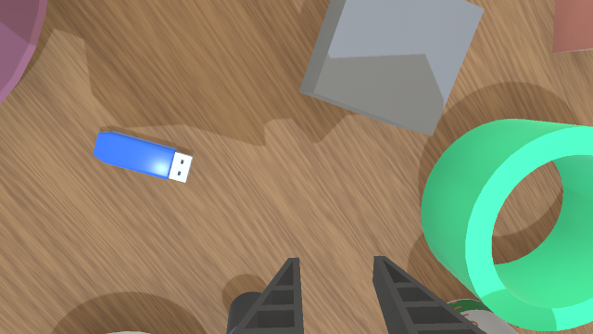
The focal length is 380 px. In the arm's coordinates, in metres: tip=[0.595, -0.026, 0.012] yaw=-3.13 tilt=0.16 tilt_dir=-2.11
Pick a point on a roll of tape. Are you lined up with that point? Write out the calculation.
Roll of tape: at (476, 202)
Where the gripper would land: (304, 198)
Gap right in the picture ≈ 0.072 m
Gap up in the picture ≈ 0.008 m
Picture right, in the arm's axes = (cos(yaw), sin(yaw)) = (cos(-3.13), sin(-3.13)) = (-1.000, -0.012)
Picture up, in the arm's axes = (-sin(yaw), cos(yaw)) = (0.012, -1.000)
Move = gap right × picture right + gap up × picture up = 0.072 × (-1.000, -0.012) + 0.008 × (0.012, -1.000) = (-0.072, -0.009) m
Target = tip + move = (0.595, -0.026) + (-0.072, -0.009) = (0.523, -0.035) m
Distance to move = √((-0.072)² + (-0.009)²) = 0.073 m
Lined up (within 0.02 m)? 0.073 ≥ 0.02, so no
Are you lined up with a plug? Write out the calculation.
Plug: at (142, 156)
Where the gripper would land: (304, 198)
Gap right in the picture ≈ -0.082 m
Gap up in the picture ≈ 0.028 m
Picture right, in the arm's axes = (cos(yaw), sin(yaw)) = (cos(-3.13), sin(-3.13)) = (-1.000, -0.012)
Picture up, in the arm's axes = (-sin(yaw), cos(yaw)) = (0.012, -1.000)
Move = gap right × picture right + gap up × picture up = -0.082 × (-1.000, -0.012) + 0.028 × (0.012, -1.000) = (0.082, -0.027) m
Target = tip + move = (0.595, -0.026) + (0.082, -0.027) = (0.677, -0.053) m
Distance to move = √(0.082² + (-0.027)²) = 0.086 m
Lined up (within 0.02 m)? 0.086 ≥ 0.02, so no
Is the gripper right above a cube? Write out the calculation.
Cube: at (391, 57)
Where the gripper would land: (304, 198)
Gap right in the picture ≈ 0.029 m
Gap up in the picture ≈ 0.071 m
Picture right, in the arm's axes = (cos(yaw), sin(yaw)) = (cos(-3.13), sin(-3.13)) = (-1.000, -0.012)
Picture up, in the arm's axes = (-sin(yaw), cos(yaw)) = (0.012, -1.000)
Move = gap right × picture right + gap up × picture up = 0.029 × (-1.000, -0.012) + 0.071 × (0.012, -1.000) = (-0.028, -0.071) m
Target = tip + move = (0.595, -0.026) + (-0.028, -0.071) = (0.567, -0.097) m
Distance to move = √((-0.028)² + (-0.071)²) = 0.076 m
Lined up (within 0.02 m)? 0.076 ≥ 0.02, so no
